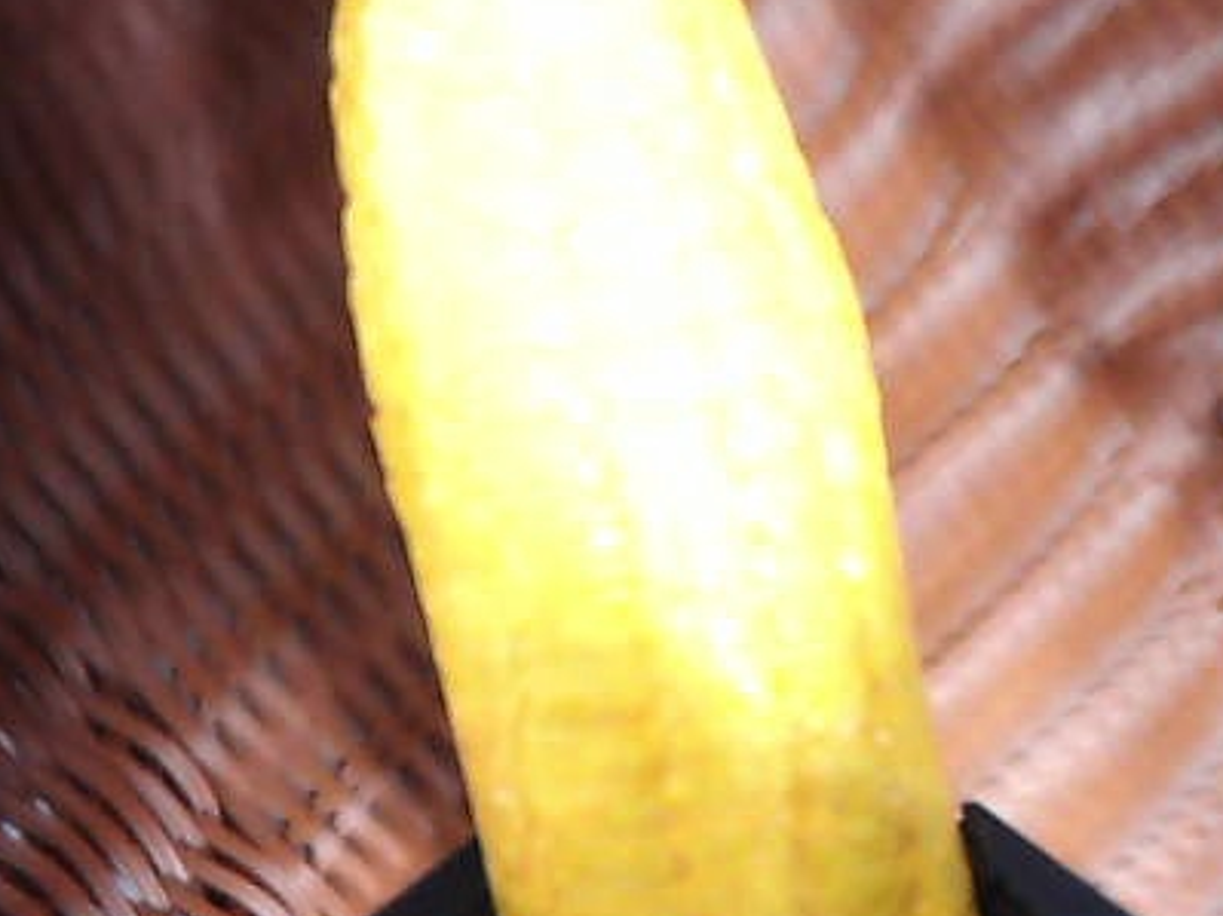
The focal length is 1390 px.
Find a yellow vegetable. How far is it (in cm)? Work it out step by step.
Pixel: (663, 571)
Endpoints: (428, 624), (895, 536)
Size in pixels = √((895 − 428)² + (624 − 536)²) = 475 px
Physical size ≈ 3.5 cm
Distance from the camera = focal length × physical size ÷ size in pixels = 1390 × 3.5 ÷ 475 = 10.2 cm
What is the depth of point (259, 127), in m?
0.186
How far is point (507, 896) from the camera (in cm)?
10.2
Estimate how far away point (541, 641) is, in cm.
9.7
